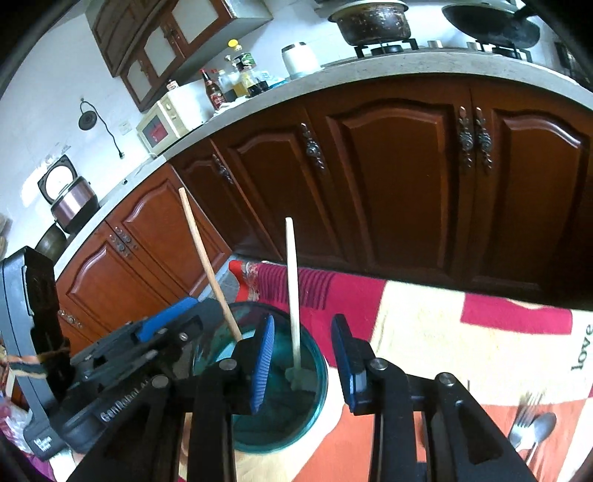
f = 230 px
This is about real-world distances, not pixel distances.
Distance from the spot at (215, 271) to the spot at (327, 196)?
About 87.5 cm apart.
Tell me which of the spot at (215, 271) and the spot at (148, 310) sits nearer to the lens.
The spot at (148, 310) is nearer.
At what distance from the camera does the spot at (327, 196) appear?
Maybe 69.0 cm.
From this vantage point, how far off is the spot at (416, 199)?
54.0 cm, roughly.
